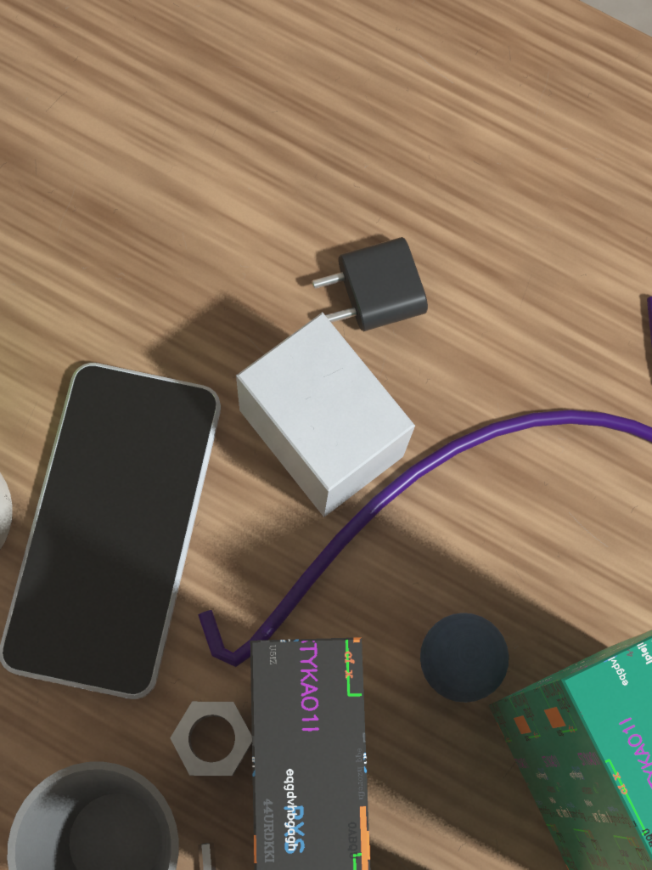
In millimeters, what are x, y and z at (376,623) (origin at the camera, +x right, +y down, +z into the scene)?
(24, 88, 638)

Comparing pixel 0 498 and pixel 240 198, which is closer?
pixel 0 498

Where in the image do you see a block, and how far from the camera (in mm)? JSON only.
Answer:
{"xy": [323, 414], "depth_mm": 598}

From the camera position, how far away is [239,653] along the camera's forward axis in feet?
2.05

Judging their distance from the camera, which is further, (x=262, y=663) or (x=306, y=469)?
(x=306, y=469)

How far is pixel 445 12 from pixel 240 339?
21.0 centimetres

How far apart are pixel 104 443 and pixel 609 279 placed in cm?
26.3

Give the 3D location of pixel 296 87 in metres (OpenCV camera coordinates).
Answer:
(-0.015, -0.179, 0.704)

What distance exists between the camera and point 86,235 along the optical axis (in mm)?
680

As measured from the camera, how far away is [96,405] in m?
0.65

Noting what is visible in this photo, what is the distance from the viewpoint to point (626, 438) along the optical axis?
0.66 metres

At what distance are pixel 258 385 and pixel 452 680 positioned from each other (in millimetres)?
155

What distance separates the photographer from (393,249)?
66.4cm

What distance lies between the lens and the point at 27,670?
619 mm

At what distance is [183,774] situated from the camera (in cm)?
61.8

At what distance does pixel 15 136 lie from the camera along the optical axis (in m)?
0.69

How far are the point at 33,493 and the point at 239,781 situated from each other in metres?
0.17

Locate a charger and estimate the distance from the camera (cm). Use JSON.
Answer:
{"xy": [379, 285], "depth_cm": 65.9}
